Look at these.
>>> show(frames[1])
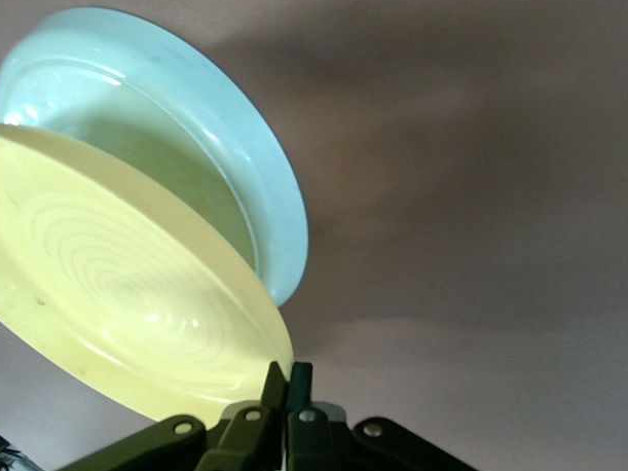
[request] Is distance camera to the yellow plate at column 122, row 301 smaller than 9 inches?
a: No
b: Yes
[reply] b
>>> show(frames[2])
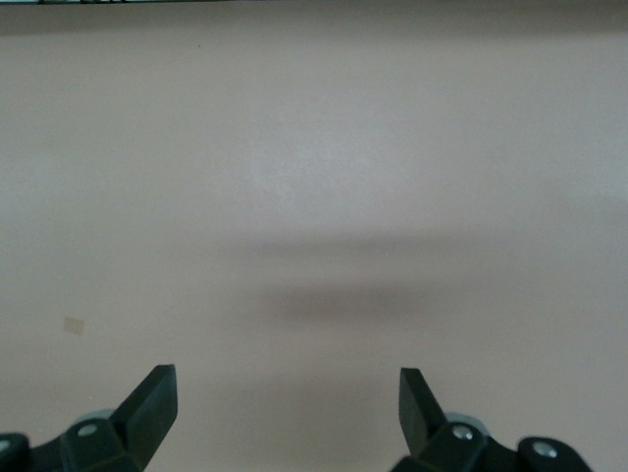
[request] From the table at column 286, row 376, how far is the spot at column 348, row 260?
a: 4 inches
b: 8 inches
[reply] b
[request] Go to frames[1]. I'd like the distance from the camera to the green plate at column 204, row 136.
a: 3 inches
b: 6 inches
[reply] b
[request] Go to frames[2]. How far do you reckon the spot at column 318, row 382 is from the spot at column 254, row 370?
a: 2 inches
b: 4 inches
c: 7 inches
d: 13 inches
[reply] b
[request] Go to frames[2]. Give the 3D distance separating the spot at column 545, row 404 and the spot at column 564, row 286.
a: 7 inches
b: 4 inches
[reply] a
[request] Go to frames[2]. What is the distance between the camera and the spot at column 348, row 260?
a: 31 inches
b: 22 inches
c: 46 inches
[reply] b
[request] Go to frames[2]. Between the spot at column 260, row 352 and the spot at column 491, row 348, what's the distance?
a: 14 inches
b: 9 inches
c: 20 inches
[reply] a
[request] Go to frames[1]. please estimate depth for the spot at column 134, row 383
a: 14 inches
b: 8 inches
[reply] b
